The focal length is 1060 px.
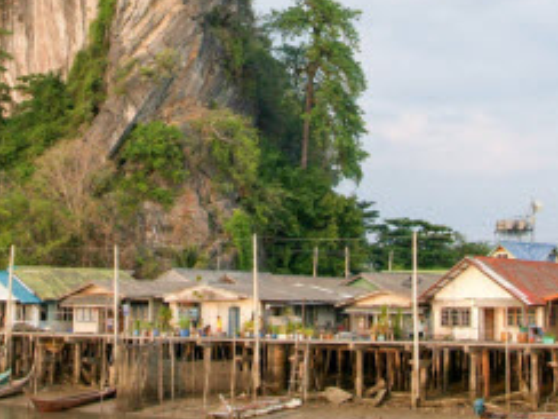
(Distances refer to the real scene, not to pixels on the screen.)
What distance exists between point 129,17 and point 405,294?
30417mm

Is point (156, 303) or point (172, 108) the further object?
point (172, 108)

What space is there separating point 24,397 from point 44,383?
115 inches

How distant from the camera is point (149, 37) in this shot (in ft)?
209

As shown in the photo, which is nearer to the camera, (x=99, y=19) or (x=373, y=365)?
(x=373, y=365)

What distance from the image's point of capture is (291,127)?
74563 mm

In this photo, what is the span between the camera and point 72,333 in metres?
48.9

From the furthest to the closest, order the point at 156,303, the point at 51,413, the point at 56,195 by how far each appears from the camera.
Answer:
1. the point at 56,195
2. the point at 156,303
3. the point at 51,413

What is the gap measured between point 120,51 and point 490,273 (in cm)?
3374

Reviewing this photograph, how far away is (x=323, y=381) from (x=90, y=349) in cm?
1248

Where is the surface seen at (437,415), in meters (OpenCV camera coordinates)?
(5.38, 6.90, 36.19)

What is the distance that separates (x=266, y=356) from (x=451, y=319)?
8.17 metres

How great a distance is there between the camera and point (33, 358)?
164 ft

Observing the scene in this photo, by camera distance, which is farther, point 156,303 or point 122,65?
point 122,65

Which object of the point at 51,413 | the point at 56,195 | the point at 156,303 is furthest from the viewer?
the point at 56,195

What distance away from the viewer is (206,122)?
61723mm

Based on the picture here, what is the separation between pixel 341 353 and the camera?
145 feet

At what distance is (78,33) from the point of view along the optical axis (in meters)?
69.9

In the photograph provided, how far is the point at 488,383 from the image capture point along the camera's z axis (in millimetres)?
38221

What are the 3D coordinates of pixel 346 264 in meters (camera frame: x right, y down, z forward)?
(3.98, 3.18, 62.52)

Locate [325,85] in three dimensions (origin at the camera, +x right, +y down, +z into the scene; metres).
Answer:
(3.09, -8.16, 69.44)

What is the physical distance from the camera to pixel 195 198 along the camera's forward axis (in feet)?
200

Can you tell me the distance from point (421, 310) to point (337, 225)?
24506mm
